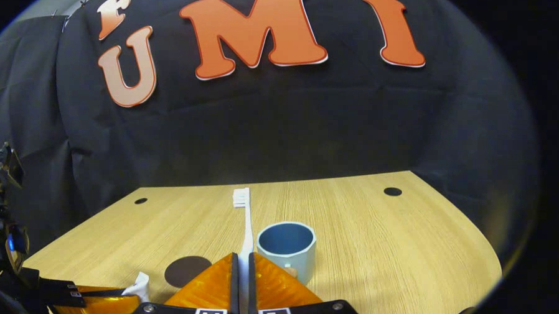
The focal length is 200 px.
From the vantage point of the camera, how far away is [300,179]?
62.0 centimetres

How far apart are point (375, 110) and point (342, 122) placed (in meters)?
0.106

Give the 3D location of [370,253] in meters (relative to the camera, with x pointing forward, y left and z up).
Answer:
(0.281, -0.167, -0.181)

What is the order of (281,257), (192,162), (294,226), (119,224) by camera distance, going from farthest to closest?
(192,162) → (119,224) → (294,226) → (281,257)

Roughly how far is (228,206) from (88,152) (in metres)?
0.638

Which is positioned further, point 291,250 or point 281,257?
point 291,250

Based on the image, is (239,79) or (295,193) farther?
(295,193)

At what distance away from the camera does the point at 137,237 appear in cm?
35.7

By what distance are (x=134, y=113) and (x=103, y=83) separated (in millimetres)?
220

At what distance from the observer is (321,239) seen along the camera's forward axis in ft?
1.126

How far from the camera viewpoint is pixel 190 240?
0.361 m

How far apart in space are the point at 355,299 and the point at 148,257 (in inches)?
15.42

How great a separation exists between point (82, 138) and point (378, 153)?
106.8cm

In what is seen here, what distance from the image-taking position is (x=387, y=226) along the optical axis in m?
0.345

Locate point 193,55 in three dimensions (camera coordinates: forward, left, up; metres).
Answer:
(0.437, 0.211, 0.320)

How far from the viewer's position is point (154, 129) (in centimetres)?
55.8

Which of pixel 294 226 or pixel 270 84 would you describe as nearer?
pixel 294 226

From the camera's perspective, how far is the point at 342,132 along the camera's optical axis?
0.529m

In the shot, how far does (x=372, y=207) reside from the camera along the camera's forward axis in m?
0.425

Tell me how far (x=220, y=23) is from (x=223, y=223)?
0.577 meters

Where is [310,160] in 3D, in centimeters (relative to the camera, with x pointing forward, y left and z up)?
(58.2, -9.1, -0.9)

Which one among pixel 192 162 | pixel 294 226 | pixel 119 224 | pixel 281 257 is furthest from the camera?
pixel 192 162

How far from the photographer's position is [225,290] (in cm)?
8.2
